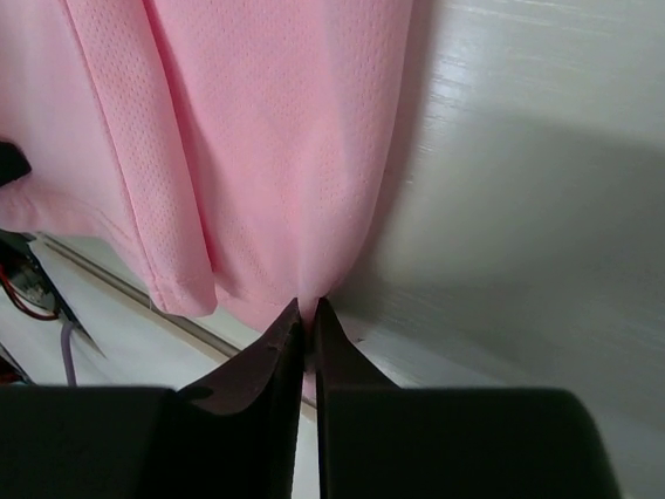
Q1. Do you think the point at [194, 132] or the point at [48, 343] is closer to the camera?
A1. point at [194, 132]

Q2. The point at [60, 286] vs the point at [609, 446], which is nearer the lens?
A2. point at [609, 446]

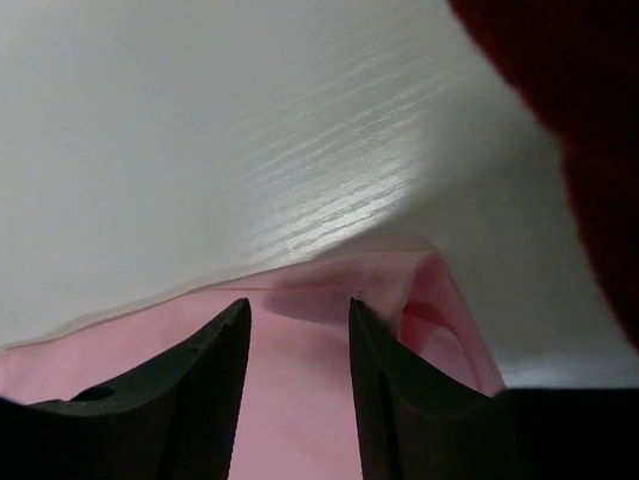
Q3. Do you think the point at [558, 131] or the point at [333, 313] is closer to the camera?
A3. point at [558, 131]

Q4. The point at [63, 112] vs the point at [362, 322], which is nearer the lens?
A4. point at [362, 322]

